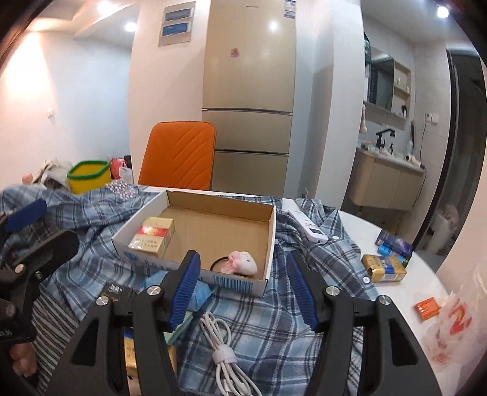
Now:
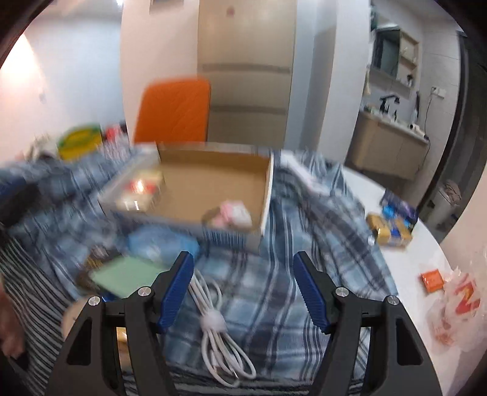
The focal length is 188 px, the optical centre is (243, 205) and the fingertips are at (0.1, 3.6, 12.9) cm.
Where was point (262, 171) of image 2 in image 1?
[266, 221]
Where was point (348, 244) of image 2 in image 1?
[344, 285]
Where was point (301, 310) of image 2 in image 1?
[302, 344]
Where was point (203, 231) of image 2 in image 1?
[213, 276]
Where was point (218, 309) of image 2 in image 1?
[228, 345]
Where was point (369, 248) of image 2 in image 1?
[363, 286]
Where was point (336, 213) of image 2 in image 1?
[333, 257]
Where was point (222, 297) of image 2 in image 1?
[232, 334]
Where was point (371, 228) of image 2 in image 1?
[366, 268]
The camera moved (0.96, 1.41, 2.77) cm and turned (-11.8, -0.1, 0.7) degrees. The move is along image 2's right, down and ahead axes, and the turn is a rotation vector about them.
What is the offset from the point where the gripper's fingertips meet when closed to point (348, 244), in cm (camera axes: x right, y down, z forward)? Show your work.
Match in image 1: (344, 285)
Lens distortion: too large to triangulate
Estimated depth ≈ 20.3 cm
Right of the camera ≈ 13.1 cm
Down from the camera ≈ 4.9 cm
Offset = (right, down, depth) - fingertips = (13.1, 4.9, 20.3) - (0.1, 3.6, 12.9) = (13.0, 1.3, 7.4) cm
Between the fingers? no
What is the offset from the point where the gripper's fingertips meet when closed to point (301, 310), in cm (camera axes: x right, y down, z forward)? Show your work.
Match in image 1: (302, 344)
Lens distortion: too large to triangulate
Estimated depth ≈ 15.5 cm
Right of the camera ≈ 5.6 cm
Down from the camera ≈ 10.2 cm
Offset = (right, down, depth) - fingertips = (5.6, 10.2, 15.5) - (0.1, 3.6, 12.9) = (5.5, 6.6, 2.6) cm
Between the fingers? no
